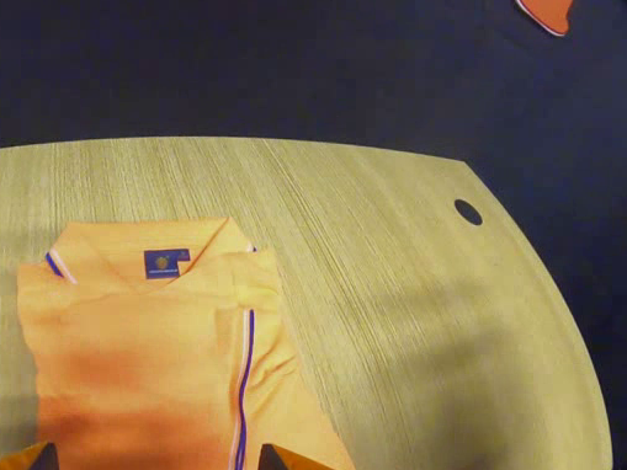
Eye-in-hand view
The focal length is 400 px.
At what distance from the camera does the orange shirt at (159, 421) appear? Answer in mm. 230 millimetres
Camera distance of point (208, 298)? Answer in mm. 312 millimetres
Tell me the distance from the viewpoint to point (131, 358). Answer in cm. 25.2 centimetres
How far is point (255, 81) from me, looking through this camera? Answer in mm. 435 millimetres
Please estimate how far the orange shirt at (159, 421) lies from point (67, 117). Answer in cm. 37.3 centimetres
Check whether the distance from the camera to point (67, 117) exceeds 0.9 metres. no
